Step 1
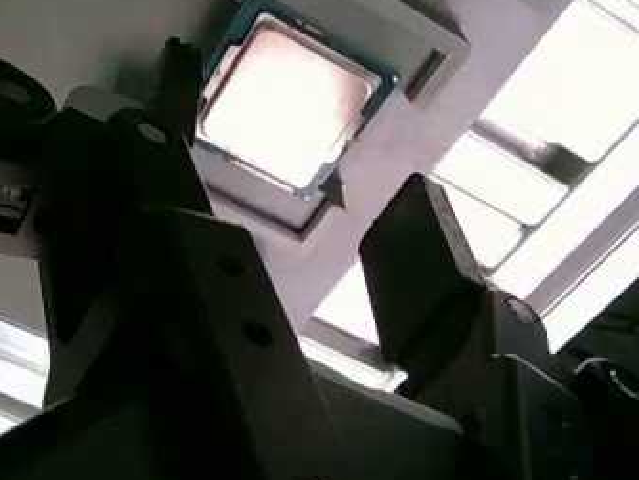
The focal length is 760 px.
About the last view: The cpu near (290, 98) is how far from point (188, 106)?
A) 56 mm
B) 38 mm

B

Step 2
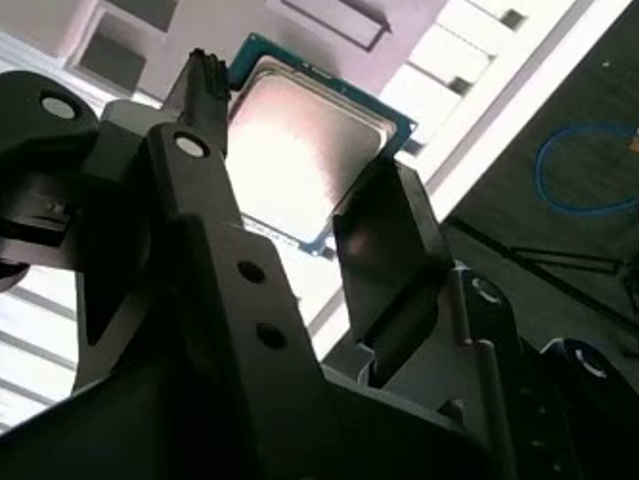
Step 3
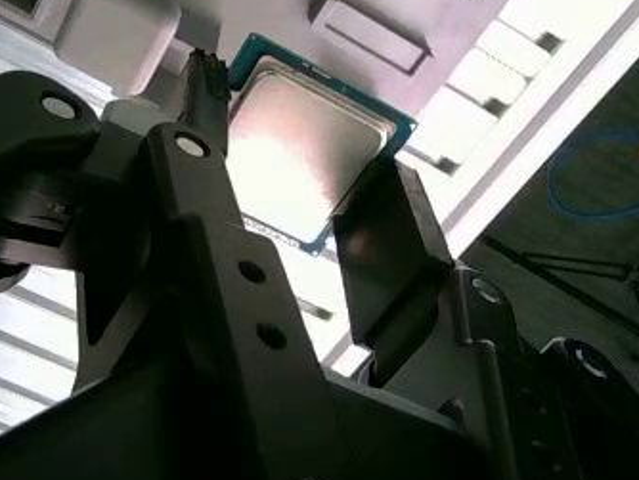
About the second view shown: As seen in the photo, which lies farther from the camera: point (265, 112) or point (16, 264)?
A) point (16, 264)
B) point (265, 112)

B

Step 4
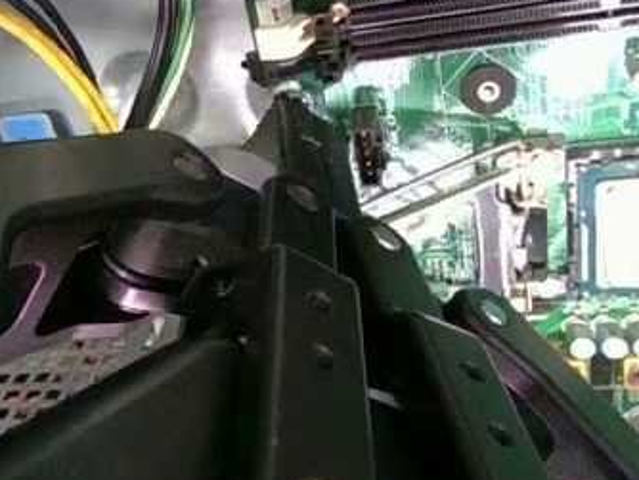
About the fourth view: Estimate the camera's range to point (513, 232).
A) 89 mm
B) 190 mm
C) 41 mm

B

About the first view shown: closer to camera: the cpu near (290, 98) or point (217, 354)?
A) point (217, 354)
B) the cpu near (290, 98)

A

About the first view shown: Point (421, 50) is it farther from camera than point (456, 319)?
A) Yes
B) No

A

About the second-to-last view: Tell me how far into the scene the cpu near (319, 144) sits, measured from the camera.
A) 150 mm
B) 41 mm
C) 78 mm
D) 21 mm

A

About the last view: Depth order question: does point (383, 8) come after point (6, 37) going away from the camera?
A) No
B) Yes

A

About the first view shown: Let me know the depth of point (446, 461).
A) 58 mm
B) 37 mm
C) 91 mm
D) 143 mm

C

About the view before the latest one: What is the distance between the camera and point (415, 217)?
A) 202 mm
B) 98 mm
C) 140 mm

C

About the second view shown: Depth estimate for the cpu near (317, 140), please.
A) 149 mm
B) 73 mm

A

